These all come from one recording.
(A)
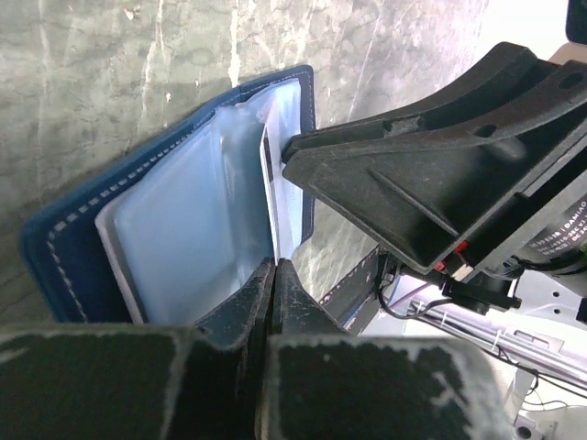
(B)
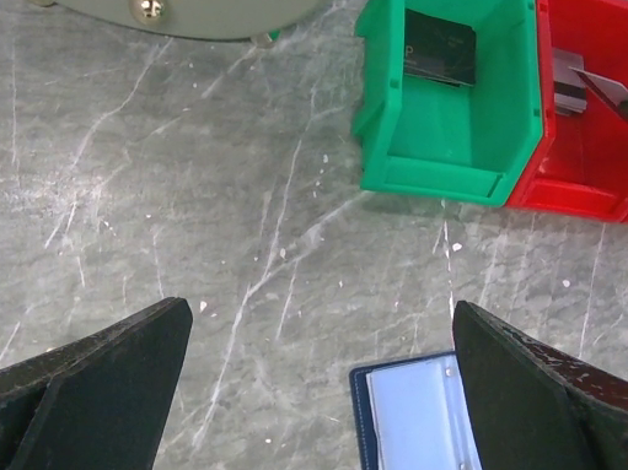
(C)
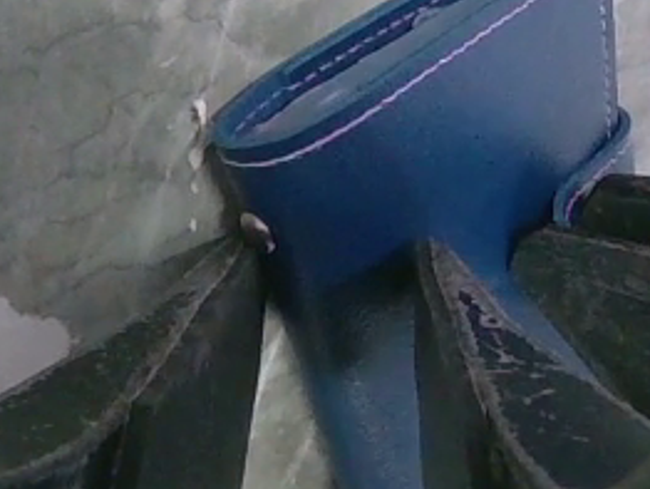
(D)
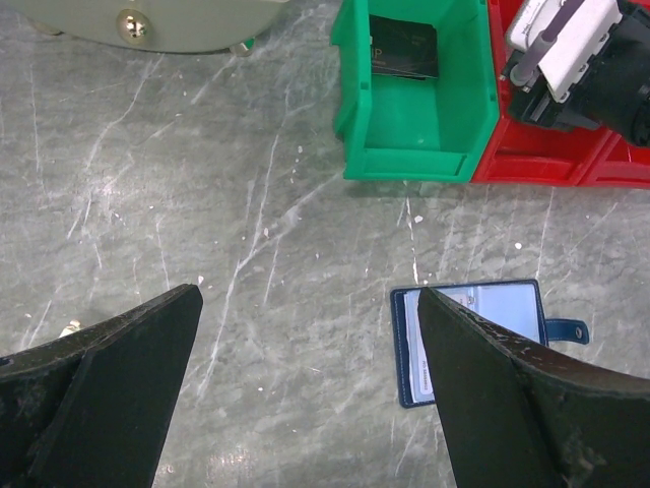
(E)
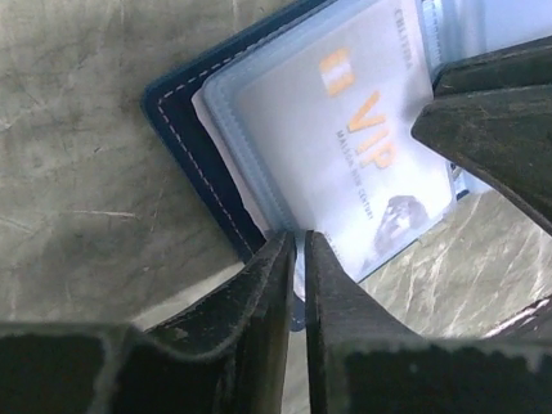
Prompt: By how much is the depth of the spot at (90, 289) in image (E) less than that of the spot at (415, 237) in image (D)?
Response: 242 mm

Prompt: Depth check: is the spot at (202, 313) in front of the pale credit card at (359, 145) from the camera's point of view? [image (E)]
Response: yes

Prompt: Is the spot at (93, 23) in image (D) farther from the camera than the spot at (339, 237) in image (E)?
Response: yes

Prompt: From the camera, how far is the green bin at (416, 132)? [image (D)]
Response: 391 mm

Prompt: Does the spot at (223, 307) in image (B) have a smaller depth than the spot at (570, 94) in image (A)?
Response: no

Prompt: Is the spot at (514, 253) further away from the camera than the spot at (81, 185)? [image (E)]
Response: yes

